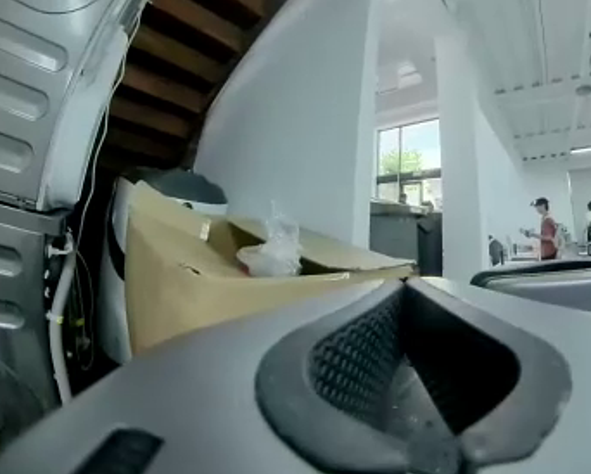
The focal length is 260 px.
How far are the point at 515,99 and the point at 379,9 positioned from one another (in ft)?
8.41

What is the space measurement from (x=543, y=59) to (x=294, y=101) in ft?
8.40

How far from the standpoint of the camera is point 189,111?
1815mm

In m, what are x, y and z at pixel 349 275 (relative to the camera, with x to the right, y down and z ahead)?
(0.104, 0.079, 0.529)

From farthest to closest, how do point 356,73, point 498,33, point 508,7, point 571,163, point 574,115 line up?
point 571,163
point 574,115
point 498,33
point 508,7
point 356,73

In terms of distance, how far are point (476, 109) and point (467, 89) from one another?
157 mm

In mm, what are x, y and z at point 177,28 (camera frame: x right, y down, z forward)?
(-845, -1178, 1335)

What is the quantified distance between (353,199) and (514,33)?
7.286 feet

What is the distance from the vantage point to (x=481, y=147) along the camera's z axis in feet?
4.17

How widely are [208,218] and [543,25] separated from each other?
2720 millimetres

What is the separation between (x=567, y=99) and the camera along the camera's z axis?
5.783 feet

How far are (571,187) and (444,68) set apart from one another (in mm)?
4146

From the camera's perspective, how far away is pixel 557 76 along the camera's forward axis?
1486mm

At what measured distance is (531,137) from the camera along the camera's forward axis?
2.96 m

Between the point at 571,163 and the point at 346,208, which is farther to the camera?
the point at 571,163

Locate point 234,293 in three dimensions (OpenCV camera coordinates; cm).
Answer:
(-8.7, 8.0, 40.3)

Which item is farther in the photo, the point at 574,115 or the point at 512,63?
the point at 574,115

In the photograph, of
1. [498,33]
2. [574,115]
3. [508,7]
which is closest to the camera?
[508,7]

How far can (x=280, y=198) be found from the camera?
3.970ft

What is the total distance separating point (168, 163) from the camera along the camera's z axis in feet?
7.07

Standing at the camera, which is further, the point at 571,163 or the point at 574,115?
the point at 571,163

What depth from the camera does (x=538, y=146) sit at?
289.5 cm

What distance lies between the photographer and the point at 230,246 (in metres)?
0.96
